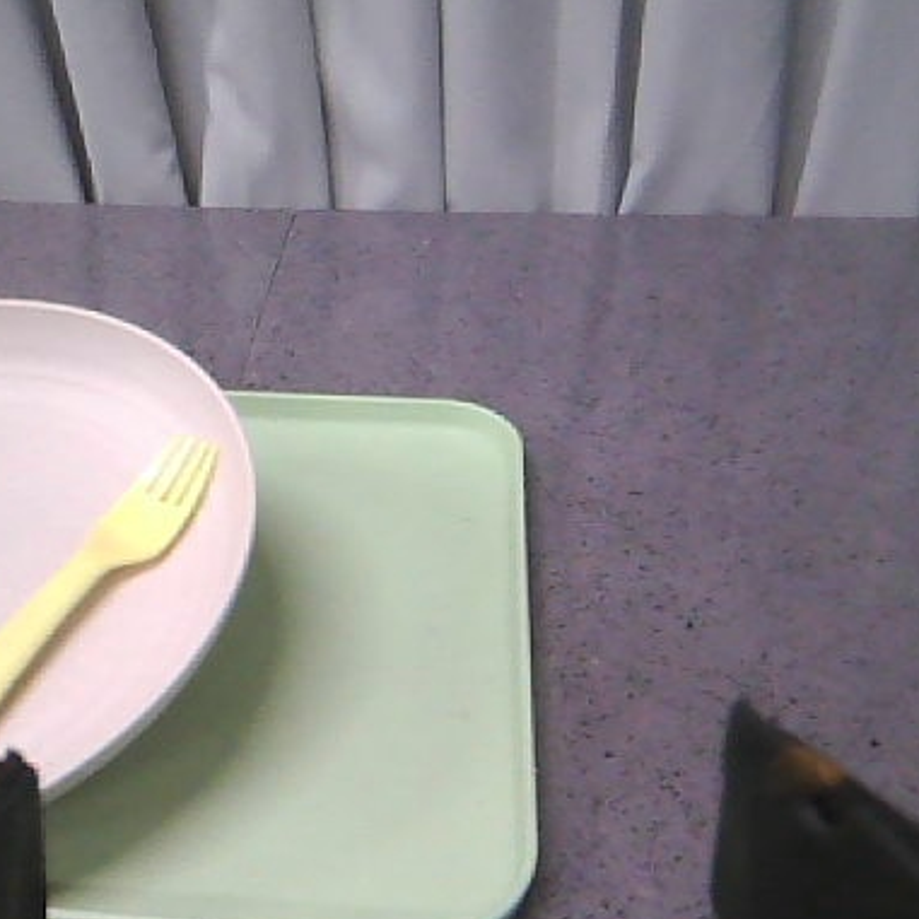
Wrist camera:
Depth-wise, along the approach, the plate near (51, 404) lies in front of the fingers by 35 cm.
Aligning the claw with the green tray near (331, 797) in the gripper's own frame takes 1 cm left and 13 cm down.
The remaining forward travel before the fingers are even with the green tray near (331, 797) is 20 cm.
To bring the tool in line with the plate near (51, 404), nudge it left.
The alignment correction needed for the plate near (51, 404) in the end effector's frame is 12 cm left and 6 cm down.
